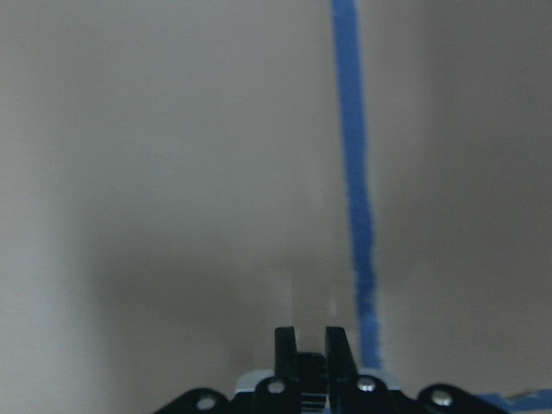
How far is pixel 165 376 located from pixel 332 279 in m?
0.09

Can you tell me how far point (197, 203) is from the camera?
0.17 metres

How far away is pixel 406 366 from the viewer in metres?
0.17

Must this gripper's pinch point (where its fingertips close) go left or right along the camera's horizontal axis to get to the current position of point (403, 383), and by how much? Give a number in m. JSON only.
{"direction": "right", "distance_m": 0.043}

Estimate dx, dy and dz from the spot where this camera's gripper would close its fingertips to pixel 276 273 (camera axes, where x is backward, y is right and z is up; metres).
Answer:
(-0.010, -0.013, 0.030)

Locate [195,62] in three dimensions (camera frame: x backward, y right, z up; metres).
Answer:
(-0.158, -0.033, 0.058)

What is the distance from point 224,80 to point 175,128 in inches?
1.09

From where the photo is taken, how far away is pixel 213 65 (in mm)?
158

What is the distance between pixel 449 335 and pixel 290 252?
7.8cm

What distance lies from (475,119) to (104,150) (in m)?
0.15

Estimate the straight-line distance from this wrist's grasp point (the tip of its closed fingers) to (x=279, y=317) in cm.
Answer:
2.0

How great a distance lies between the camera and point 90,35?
0.16 m

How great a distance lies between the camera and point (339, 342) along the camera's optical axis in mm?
143

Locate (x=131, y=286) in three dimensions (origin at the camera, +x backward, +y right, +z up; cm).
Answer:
(-17.3, -6.3, -3.4)

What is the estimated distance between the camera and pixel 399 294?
0.17 metres

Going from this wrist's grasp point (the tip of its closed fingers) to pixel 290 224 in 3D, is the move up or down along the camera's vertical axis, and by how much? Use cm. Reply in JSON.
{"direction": "up", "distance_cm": 5.1}

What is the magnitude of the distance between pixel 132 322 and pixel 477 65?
177 millimetres

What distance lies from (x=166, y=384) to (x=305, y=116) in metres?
0.13

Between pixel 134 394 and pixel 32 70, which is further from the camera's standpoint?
pixel 134 394

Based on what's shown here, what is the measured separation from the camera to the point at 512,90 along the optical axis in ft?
0.51

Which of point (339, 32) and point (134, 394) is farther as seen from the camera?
point (134, 394)

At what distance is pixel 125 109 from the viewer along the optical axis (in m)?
0.16

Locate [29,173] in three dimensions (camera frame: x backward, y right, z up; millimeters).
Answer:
(-167, -104, 15)

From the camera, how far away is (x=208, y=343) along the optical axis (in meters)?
0.18
